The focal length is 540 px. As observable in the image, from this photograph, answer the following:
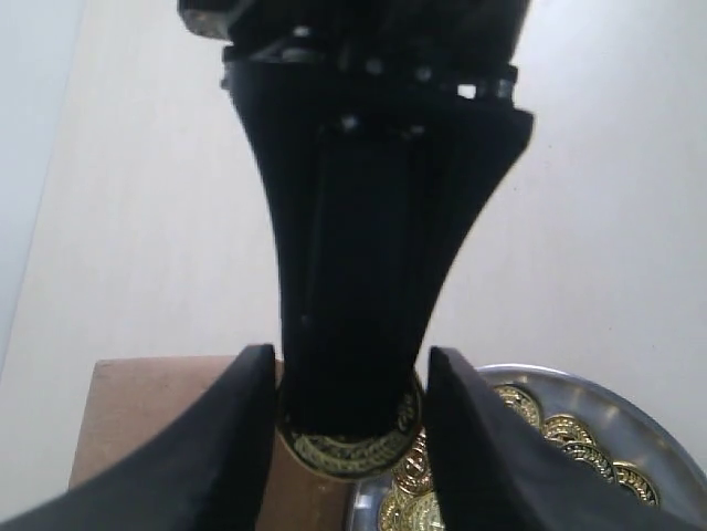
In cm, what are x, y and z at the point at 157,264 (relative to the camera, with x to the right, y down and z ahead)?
(-18.1, 2.2, 50.9)

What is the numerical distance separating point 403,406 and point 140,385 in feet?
0.821

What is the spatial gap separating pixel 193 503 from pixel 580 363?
0.298 m

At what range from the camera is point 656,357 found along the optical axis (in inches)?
11.82

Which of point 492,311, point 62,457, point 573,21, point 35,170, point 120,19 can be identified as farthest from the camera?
point 120,19

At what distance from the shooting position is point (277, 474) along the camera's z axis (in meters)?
0.280

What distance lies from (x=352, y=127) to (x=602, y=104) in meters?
0.330

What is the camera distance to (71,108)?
673mm

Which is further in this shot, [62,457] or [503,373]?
[62,457]

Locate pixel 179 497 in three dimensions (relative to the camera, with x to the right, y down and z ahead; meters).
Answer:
(-0.020, 0.030, 0.064)

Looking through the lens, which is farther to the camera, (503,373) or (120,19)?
(120,19)

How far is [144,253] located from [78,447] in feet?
0.746

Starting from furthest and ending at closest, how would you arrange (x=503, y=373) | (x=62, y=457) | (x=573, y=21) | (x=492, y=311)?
(x=62, y=457) → (x=573, y=21) → (x=492, y=311) → (x=503, y=373)

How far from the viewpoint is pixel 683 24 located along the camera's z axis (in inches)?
14.10

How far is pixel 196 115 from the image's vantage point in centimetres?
55.9

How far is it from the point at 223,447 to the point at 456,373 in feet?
0.149

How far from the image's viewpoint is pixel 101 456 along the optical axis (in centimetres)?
31.6

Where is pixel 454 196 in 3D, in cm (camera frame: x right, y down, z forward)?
(1.8, -0.8, 9.3)

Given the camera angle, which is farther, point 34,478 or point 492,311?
point 34,478

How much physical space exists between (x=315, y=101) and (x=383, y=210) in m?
0.022

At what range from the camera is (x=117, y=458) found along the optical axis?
30.9cm

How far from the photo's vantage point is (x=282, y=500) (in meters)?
0.281

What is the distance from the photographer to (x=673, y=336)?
0.985ft
